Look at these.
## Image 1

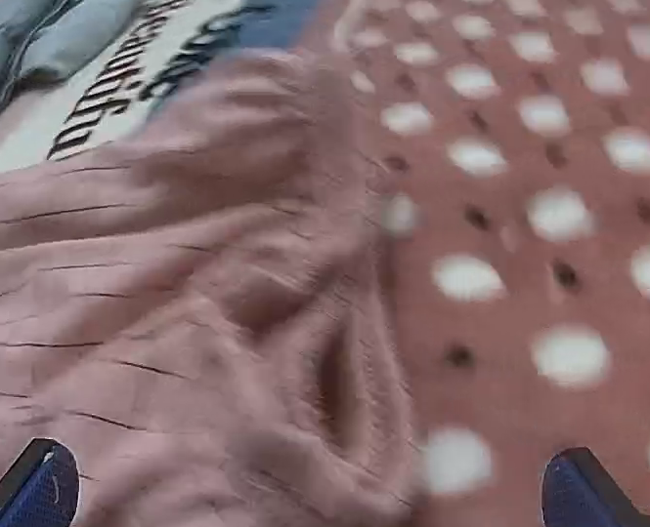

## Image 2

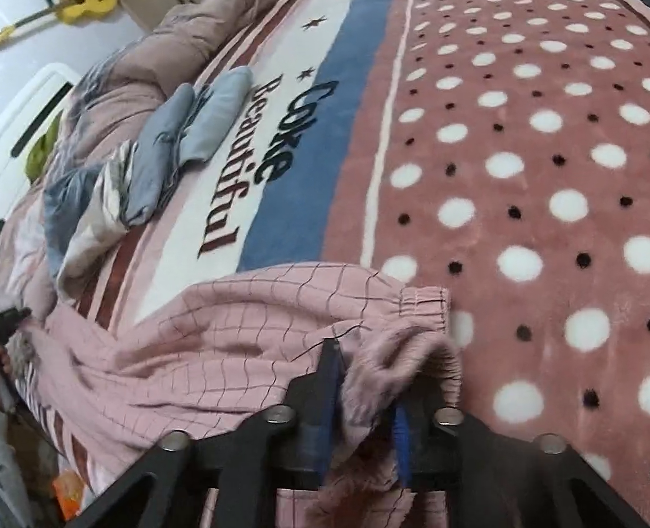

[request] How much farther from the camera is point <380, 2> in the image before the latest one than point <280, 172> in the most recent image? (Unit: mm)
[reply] 86 millimeters
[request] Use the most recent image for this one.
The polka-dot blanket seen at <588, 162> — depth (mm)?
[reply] approx. 129 millimeters
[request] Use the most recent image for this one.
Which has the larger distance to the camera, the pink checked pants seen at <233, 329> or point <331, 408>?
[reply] the pink checked pants seen at <233, 329>
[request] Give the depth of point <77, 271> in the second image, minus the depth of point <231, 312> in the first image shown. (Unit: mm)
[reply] 282 millimeters
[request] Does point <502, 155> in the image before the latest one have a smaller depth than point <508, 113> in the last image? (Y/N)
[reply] N
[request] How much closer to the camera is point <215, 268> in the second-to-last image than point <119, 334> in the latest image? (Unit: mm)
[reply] 145 millimeters
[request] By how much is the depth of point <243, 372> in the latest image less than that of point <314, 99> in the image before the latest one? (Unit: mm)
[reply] 36 millimeters
